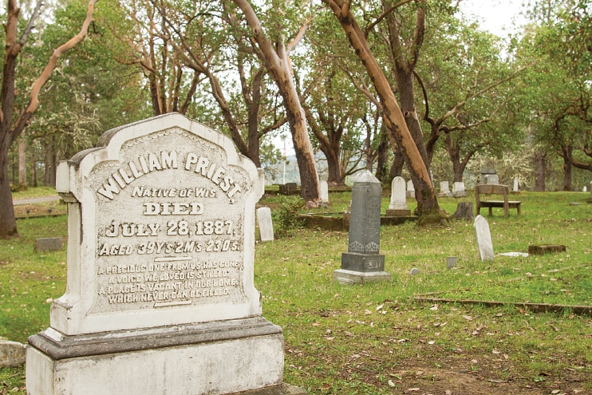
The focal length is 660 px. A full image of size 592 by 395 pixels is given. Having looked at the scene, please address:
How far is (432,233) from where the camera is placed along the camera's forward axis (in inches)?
664

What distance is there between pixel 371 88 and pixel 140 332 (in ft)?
100

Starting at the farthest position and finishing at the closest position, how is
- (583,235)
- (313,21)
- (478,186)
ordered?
(313,21) → (478,186) → (583,235)

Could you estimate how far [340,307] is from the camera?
8727mm

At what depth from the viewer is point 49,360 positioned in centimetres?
436

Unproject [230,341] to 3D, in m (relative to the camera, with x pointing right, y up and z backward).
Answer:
(-0.50, -1.10, -4.99)

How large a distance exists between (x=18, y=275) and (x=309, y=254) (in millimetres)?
5830

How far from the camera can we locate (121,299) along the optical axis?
466 centimetres

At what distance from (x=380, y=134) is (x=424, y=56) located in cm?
1089

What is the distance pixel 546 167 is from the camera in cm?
5709

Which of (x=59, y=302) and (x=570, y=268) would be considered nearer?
(x=59, y=302)

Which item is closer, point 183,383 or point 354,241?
point 183,383

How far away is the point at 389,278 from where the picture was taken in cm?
1034

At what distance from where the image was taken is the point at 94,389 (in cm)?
442

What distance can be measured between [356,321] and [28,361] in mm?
4132

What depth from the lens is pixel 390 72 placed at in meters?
31.9

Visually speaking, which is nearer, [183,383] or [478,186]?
[183,383]

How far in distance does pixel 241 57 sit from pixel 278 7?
5.07 metres

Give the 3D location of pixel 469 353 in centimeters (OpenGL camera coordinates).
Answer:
(172, -154, -652)

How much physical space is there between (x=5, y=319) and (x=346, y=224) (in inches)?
453

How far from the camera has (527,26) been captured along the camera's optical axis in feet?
144

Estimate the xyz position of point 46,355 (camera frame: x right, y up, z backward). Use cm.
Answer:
(-168, -106, -441)

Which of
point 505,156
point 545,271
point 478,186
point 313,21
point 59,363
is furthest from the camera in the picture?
point 505,156
